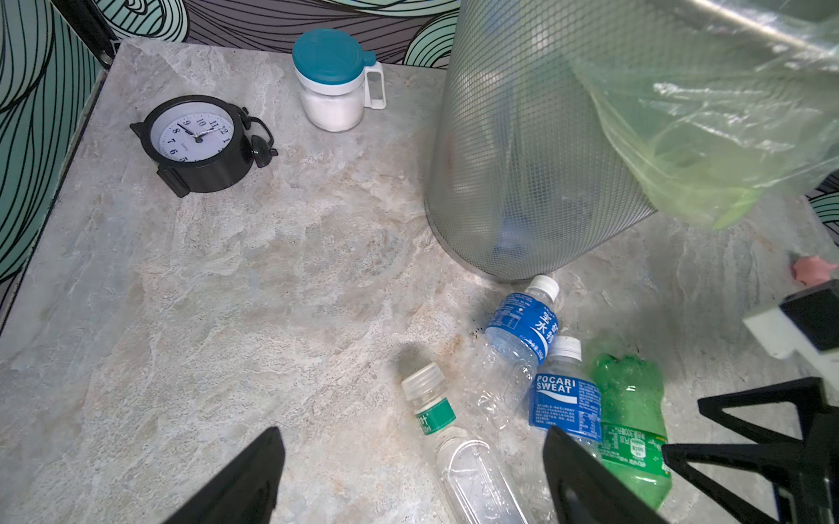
Q1. Which direction should a lid resting on the black alarm clock be shifted in the image to cover the white jar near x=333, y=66 instead, right or left?
A1. right

Q2. Suppose the picture is mirrored top-to-bottom. Is the black alarm clock then to the right or left of the white jar?
A2. left

